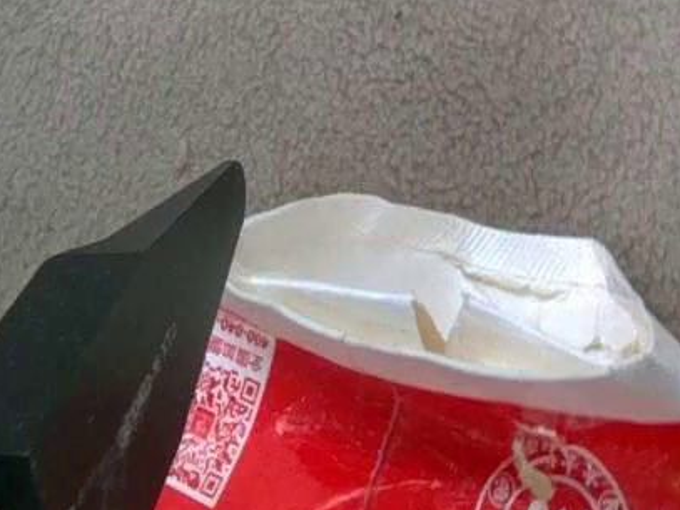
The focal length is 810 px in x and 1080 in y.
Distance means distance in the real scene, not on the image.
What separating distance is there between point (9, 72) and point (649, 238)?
212 millimetres

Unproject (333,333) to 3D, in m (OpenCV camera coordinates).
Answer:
(-0.001, 0.012, 0.174)

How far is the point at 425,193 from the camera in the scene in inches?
9.22

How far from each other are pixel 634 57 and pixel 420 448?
105mm

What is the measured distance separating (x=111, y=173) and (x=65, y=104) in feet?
0.091

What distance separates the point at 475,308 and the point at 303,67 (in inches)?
4.36

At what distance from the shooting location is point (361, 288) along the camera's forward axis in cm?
17.6

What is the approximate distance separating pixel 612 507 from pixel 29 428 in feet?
0.435

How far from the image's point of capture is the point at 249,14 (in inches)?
10.69

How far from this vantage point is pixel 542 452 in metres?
0.186

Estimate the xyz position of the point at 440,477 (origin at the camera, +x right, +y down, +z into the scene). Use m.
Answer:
(0.024, 0.039, 0.193)

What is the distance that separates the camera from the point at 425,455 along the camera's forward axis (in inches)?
7.70

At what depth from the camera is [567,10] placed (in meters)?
0.236

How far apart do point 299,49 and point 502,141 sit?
0.070 m

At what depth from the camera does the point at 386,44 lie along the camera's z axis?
252 mm

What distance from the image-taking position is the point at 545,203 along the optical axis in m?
0.222

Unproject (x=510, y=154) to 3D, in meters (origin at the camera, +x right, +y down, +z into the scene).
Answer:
(0.049, -0.021, 0.230)

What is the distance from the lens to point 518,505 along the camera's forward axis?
18.5 cm
